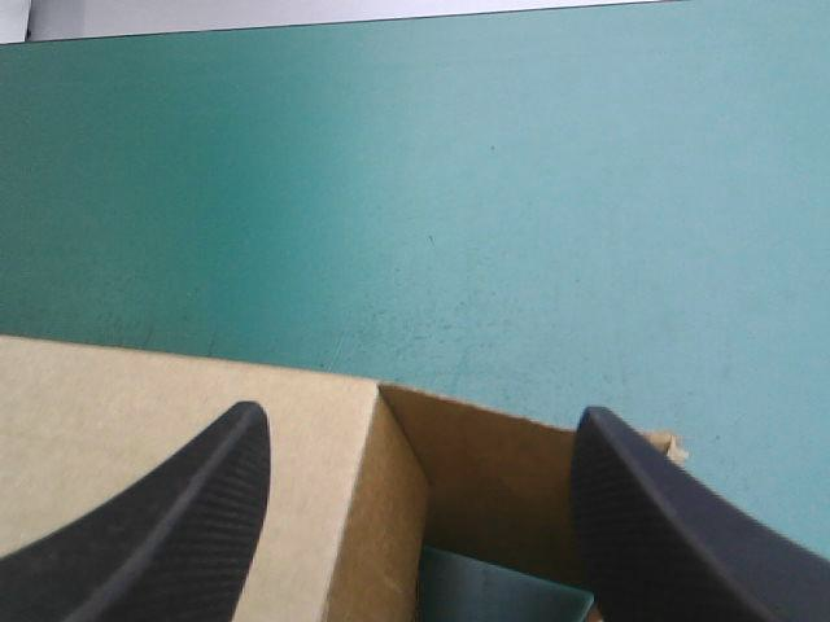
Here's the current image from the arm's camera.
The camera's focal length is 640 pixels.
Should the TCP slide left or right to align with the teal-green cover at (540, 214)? right
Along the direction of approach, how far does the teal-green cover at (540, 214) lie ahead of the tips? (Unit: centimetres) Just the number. 34.0
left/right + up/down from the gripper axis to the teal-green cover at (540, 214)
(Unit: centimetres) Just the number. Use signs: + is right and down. (8.8, 4.4)
